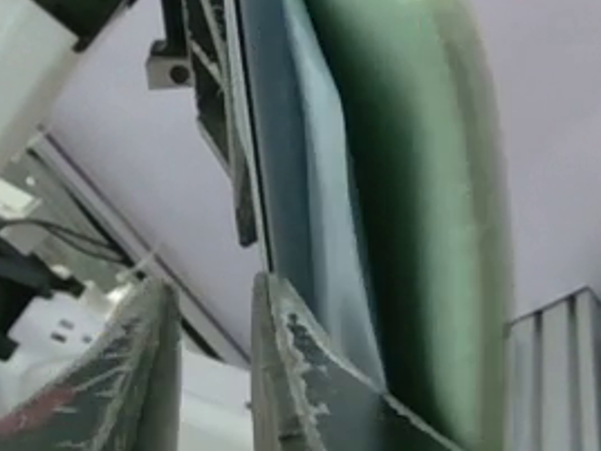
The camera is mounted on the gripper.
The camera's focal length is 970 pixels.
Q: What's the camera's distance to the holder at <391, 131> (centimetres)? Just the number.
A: 11.0
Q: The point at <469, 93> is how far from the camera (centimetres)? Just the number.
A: 10.3
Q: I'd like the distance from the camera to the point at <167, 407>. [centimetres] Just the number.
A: 11.1
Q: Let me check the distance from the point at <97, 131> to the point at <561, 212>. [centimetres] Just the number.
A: 37.3
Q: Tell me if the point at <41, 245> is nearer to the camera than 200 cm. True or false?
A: true
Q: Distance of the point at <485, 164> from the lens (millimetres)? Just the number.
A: 105
